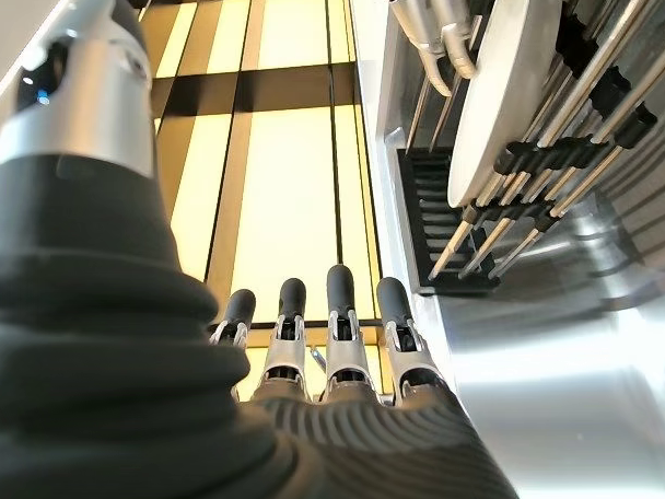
The scene depth at the surface at (608, 297) is 31.4 cm.
From the look of it, the surface at (516, 445) is 27.9 cm from the camera.
The Euclidean distance from the surface at (516, 445) to the surface at (492, 440) measures 1.6 cm.
From the look of it, the surface at (410, 100) is 41.8 cm from the camera.
Comparing how far the surface at (575, 485) and the surface at (608, 278) are from the camera, the nearer is the surface at (575, 485).
Relative to the camera, the surface at (492, 351) sits at a depth of 30.9 cm.
The camera sees the surface at (492, 440) at a depth of 28.3 cm.
The distance of the surface at (492, 351) from the surface at (575, 485) is about 9.7 cm.
